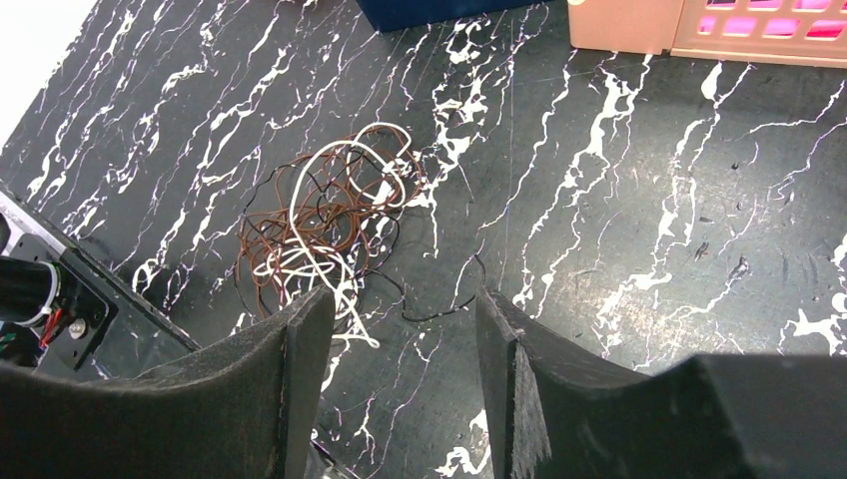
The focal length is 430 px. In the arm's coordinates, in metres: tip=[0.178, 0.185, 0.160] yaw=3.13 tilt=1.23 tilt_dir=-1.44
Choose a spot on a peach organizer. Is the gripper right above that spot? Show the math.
Peach organizer: at (748, 30)
Spot straight below the gripper: (495, 338)
Error right in the picture ≈ 0.170 m
Error up in the picture ≈ 0.169 m
Picture right, in the arm's axes = (cos(yaw), sin(yaw)) = (cos(3.13), sin(3.13)) = (-1.000, 0.012)
Picture up, in the arm's axes = (-sin(yaw), cos(yaw)) = (-0.012, -1.000)
Move = error right × picture right + error up × picture up = 0.170 × (-1.000, 0.012) + 0.169 × (-0.012, -1.000) = (-0.172, -0.167) m
Target = tip + move = (0.178, 0.185) + (-0.172, -0.167) = (0.006, 0.018) m
Distance to move = √((-0.172)² + (-0.167)²) = 0.240 m
Lined up (within 0.02 m)? 0.240 ≥ 0.02, so no
